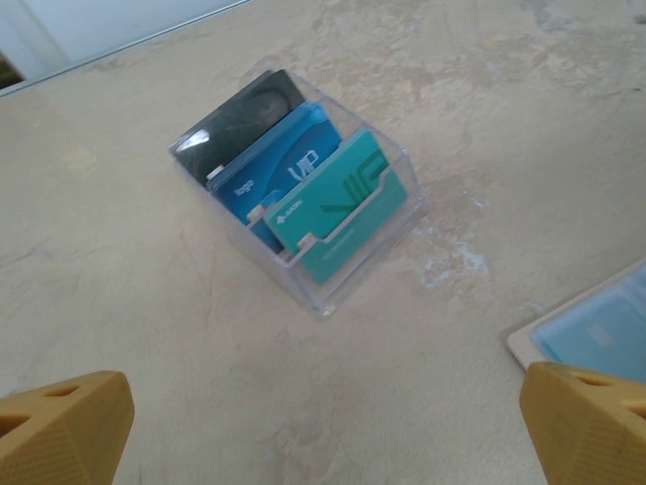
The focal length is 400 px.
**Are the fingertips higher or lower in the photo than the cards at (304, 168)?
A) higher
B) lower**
B) lower

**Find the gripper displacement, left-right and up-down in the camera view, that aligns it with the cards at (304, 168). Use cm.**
left: 1.1 centimetres, up: 0.4 centimetres

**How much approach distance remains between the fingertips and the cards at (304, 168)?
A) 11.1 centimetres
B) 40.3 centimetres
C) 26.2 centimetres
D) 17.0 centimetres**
D) 17.0 centimetres

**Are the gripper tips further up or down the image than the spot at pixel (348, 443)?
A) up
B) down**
A) up

